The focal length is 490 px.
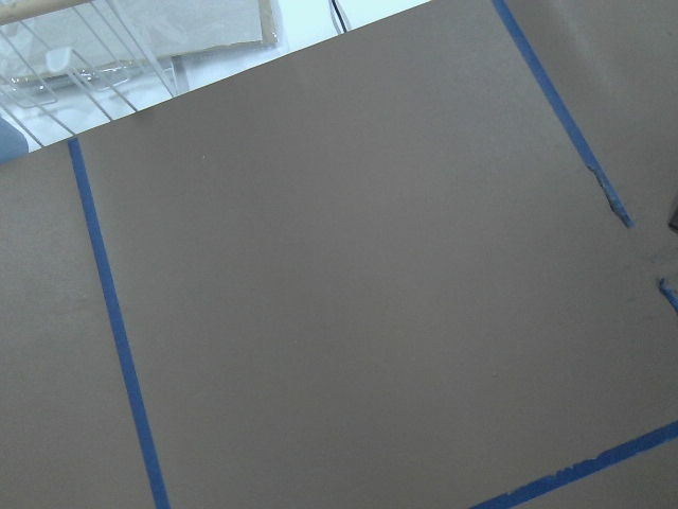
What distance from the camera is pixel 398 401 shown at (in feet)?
1.203

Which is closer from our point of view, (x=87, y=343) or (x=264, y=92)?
(x=87, y=343)

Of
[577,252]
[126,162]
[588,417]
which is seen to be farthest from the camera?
[126,162]

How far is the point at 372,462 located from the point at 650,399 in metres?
0.206

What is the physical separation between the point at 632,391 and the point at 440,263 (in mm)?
166

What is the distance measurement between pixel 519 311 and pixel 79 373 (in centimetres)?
34.7

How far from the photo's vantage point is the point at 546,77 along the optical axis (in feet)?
1.397

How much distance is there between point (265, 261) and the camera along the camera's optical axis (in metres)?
0.402

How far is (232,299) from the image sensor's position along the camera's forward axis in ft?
1.300

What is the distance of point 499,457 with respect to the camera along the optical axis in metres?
0.352

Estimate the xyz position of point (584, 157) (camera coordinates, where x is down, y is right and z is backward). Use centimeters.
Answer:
(-8.2, 20.1, -40.5)

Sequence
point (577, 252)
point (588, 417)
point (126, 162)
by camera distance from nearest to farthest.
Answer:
point (588, 417) → point (577, 252) → point (126, 162)

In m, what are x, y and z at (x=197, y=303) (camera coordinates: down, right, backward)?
(0.037, -0.114, -0.397)

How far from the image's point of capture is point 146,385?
0.383 m

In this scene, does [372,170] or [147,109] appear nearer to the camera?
[372,170]

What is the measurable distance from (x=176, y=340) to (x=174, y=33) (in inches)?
14.53

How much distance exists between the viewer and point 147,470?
0.365 meters

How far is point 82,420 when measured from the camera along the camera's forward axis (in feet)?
1.242

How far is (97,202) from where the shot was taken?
42.7 cm

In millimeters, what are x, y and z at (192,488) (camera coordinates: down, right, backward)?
(168, -108, -359)

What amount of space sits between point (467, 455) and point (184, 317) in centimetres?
23.9

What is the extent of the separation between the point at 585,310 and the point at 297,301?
221 millimetres

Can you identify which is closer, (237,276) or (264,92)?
(237,276)
